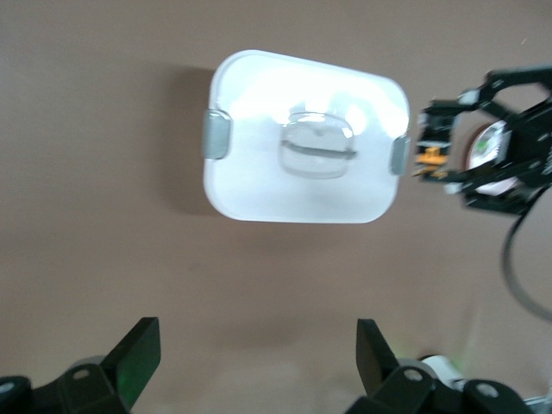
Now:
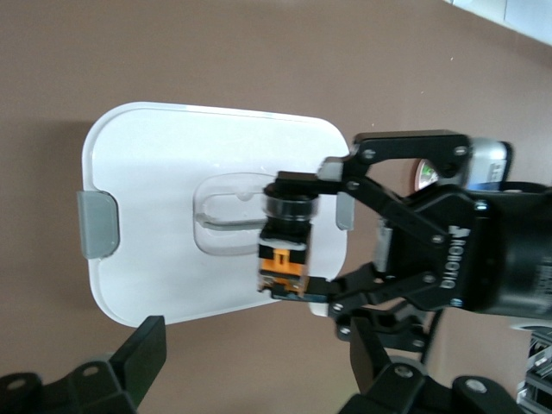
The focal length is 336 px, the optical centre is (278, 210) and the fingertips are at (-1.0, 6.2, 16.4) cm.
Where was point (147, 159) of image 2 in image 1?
[255, 93]
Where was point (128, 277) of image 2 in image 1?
[231, 177]
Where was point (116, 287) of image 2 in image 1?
[223, 183]
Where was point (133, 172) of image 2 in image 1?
[244, 101]
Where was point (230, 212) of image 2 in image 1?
[308, 143]
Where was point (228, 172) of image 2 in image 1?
[311, 111]
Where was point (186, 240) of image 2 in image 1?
[274, 158]
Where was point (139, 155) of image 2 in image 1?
[250, 88]
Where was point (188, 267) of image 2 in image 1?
[272, 179]
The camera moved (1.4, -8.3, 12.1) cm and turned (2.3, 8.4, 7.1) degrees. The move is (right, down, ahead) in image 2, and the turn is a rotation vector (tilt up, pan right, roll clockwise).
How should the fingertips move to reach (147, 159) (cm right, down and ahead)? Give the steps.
Match in image 1: (255, 93)
Lens distortion: small
Without the rotation = (255, 93) rotated by (-2.3, -8.4, -7.1) degrees = (192, 112)
Parallax in y = 112 - 159 = -47 px
Pixels from centre = 112 - 210 = -98 px
Depth = (focal length · move down - pixels from centre · move ahead) / parallax = (336 · (-8.3) - (-98) · 12.1) / (-47) = (-2788.8 - (-1185.8)) / (-47) = -1603 / (-47) = 34.1 cm
Right of the camera = (x - centre x) · depth / focal length = (147 - 278) · 34.1 / 336 = -13.3 cm
Down from the camera = (y - centre y) · depth / focal length = (159 - 210) · 34.1 / 336 = -5.2 cm
Offset = (right, down, depth) - fingertips = (-13.3, -5.2, 34.1) - (-1.0, 6.2, 16.4) = (-12.3, -11.4, 17.7) cm
Between the fingers? no
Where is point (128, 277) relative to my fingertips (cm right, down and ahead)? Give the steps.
Match in image 1: (231, 177)
Lens distortion: small
Without the rotation = (231, 177) rotated by (-2.3, -8.4, -7.1) degrees = (177, 199)
Parallax in y = 199 - 277 = -78 px
Pixels from centre = 199 - 210 = -11 px
Depth = (focal length · move down - pixels from centre · move ahead) / parallax = (336 · (-8.3) - (-11) · 12.1) / (-78) = (-2788.8 - (-133.1)) / (-78) = -2655.7 / (-78) = 34.0 cm
Right of the camera ≈ -15.4 cm
Down from the camera ≈ 6.8 cm
Offset = (right, down, depth) - fingertips = (-15.4, 6.8, 34.0) - (-1.0, 6.2, 16.4) = (-14.4, 0.6, 17.6) cm
Between the fingers? no
